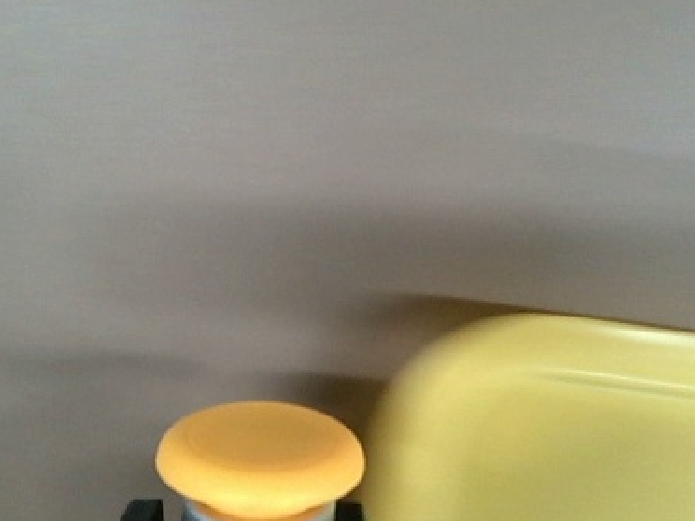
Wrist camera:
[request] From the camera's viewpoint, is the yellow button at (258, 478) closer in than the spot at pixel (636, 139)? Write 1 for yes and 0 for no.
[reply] 1
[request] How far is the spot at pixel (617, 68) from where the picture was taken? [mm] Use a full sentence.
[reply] The spot at pixel (617, 68) is at a depth of 185 millimeters.
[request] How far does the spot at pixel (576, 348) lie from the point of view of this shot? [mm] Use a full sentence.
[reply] From the viewpoint of this photo, the spot at pixel (576, 348) is 169 millimeters away.
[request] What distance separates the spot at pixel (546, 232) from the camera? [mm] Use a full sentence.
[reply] From where the picture was taken, the spot at pixel (546, 232) is about 189 millimeters away.
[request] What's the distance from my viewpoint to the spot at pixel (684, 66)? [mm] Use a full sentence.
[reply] Seen from the camera, the spot at pixel (684, 66) lies at a depth of 186 millimeters.
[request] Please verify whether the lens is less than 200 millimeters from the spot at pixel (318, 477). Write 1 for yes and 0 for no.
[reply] 1
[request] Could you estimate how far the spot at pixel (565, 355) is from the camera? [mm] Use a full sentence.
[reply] In this image, the depth of the spot at pixel (565, 355) is roughly 171 millimeters.
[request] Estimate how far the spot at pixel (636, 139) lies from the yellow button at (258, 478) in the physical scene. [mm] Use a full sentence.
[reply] The 3D distance between the yellow button at (258, 478) and the spot at pixel (636, 139) comes to 129 millimeters.
